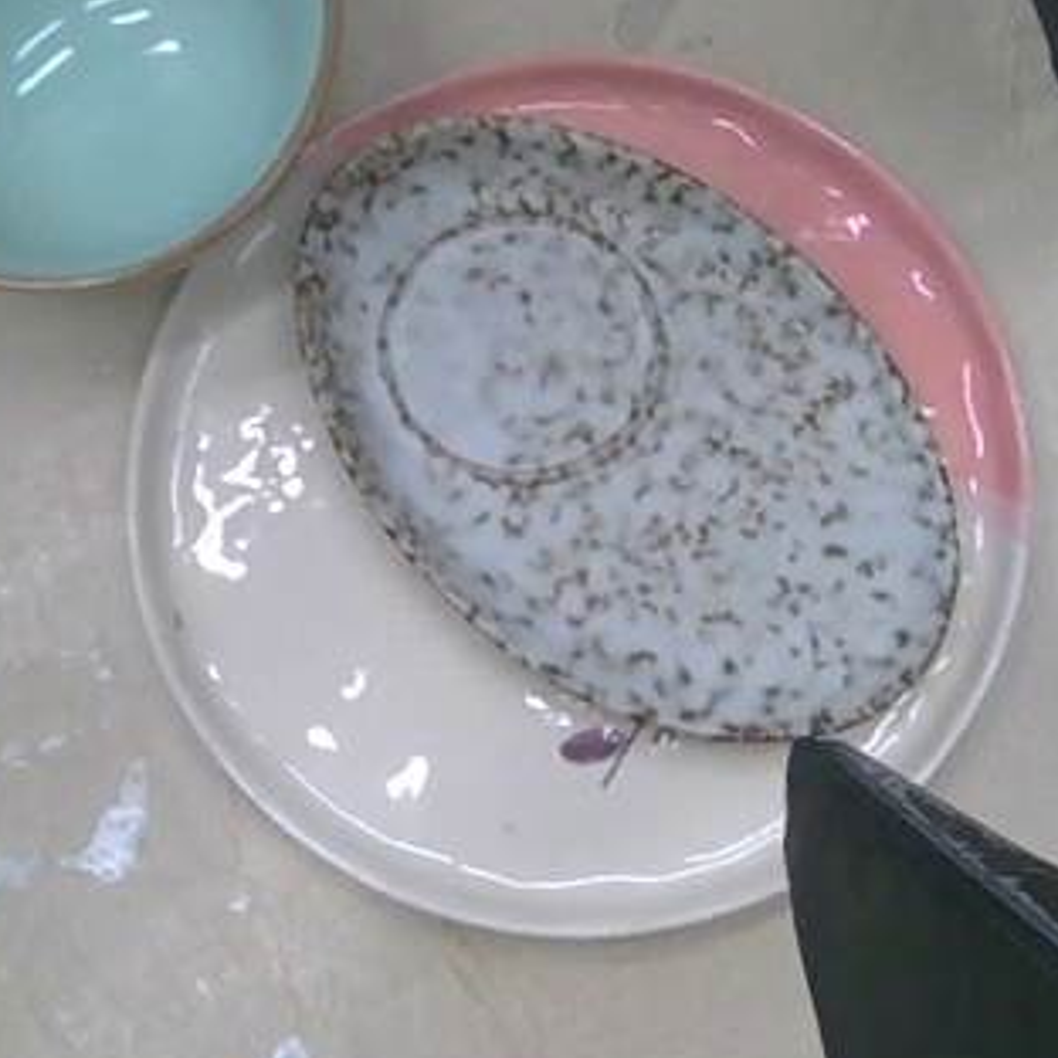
The estimated width of the grey speckled oval dish at <629, 428> is 11.4 centimeters.
The estimated distance from the cream-and-pink plate at <428, 764> to the teal bowl at <69, 45> is 19.3 centimeters.
The longest visible dimension of the grey speckled oval dish at <629, 428> is 17.5 centimeters.
